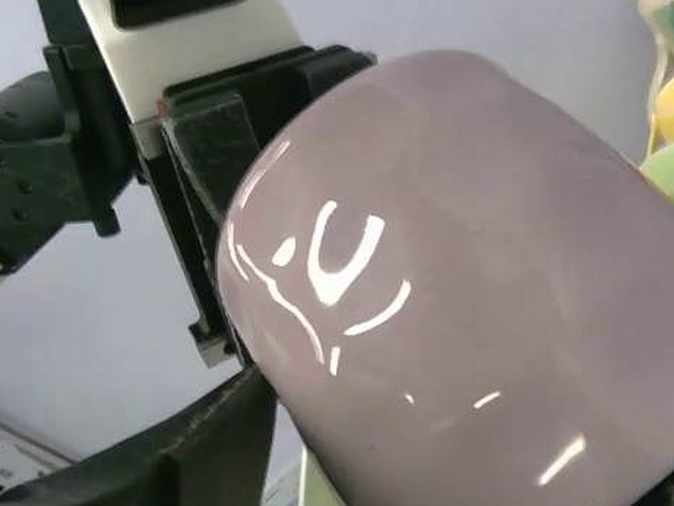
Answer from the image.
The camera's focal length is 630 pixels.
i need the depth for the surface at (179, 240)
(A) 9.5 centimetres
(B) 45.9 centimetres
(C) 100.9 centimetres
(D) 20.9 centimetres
D
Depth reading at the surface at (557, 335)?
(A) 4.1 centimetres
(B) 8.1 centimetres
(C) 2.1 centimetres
B
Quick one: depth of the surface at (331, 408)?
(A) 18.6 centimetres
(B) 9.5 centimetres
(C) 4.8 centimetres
B
